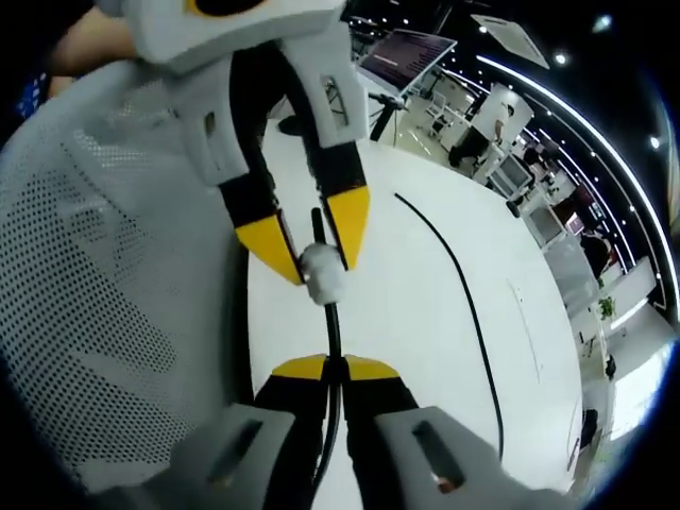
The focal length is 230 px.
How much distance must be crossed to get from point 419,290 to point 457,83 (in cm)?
591.7

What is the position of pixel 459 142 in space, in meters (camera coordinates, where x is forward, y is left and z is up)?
(2.823, -1.858, 1.801)

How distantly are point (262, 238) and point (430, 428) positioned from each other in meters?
0.097

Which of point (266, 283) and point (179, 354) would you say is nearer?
point (179, 354)

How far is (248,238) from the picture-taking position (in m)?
0.095

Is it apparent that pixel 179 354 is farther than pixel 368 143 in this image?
No

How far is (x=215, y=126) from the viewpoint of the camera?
0.071 metres

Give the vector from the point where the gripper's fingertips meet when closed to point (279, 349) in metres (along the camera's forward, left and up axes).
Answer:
(0.071, 0.062, -0.026)

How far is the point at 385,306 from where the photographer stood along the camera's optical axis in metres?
0.269

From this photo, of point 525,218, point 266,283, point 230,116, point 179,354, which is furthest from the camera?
point 525,218

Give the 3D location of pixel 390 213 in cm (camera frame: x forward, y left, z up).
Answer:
(38.4, -8.7, 7.9)

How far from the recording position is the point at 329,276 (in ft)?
0.348

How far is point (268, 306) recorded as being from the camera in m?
0.217

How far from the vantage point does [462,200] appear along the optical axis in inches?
22.55

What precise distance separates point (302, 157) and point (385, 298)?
29.1 centimetres

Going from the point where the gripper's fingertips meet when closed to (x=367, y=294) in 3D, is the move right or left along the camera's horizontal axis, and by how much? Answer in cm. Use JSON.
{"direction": "right", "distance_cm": 2.8}

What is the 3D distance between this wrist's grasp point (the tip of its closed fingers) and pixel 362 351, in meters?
0.109

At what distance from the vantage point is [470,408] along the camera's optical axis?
22.1 centimetres

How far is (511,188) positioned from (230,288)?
2857mm

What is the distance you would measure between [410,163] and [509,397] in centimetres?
60.7

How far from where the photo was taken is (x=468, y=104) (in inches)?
143.77

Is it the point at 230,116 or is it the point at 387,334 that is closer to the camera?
the point at 230,116

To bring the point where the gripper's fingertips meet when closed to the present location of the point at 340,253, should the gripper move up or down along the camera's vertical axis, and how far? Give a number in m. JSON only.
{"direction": "up", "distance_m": 0.064}

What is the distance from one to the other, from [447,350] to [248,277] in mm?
271

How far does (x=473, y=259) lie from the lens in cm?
41.2

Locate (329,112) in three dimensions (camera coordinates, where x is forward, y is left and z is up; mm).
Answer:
(79, 5, 60)

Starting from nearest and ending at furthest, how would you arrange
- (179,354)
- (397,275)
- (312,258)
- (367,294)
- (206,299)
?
(312,258), (179,354), (206,299), (367,294), (397,275)
